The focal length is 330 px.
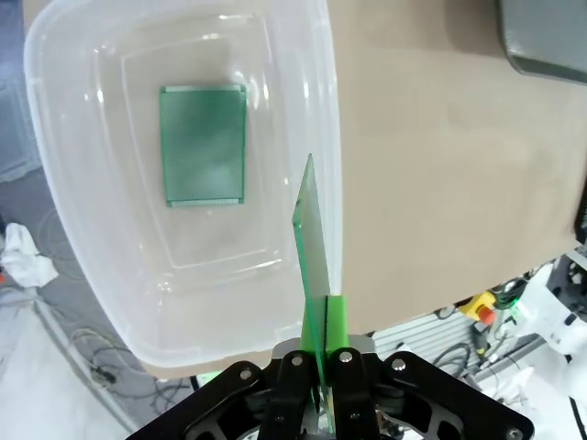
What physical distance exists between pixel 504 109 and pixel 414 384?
43.1 centimetres

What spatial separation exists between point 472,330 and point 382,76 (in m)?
0.83

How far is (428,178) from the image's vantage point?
0.40 metres

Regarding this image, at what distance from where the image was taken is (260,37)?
276 millimetres

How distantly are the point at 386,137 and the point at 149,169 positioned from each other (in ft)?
0.85

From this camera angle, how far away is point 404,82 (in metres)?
0.33

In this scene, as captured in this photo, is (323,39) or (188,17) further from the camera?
(188,17)

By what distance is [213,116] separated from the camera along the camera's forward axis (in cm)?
30.1

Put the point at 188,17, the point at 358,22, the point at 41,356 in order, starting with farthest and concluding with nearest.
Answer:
the point at 41,356, the point at 358,22, the point at 188,17

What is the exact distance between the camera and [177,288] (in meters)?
0.38

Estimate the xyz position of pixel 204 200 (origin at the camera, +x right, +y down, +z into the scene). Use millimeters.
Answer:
(-94, -26, 339)

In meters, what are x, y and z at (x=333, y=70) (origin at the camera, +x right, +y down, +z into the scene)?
(0.027, -0.106, 0.210)

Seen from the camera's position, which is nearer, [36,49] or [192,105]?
[36,49]

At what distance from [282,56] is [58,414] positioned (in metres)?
1.61

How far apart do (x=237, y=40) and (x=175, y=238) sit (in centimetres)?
21.6

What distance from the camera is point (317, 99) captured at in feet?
0.75

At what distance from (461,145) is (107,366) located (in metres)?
2.02

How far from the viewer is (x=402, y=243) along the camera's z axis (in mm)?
442

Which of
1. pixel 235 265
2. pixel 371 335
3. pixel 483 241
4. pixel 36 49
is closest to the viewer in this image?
pixel 36 49

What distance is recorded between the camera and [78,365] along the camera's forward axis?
4.763 feet

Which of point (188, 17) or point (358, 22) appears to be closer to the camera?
point (188, 17)

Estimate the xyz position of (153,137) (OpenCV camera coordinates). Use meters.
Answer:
(-0.136, -0.084, 0.296)

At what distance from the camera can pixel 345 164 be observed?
0.36 meters
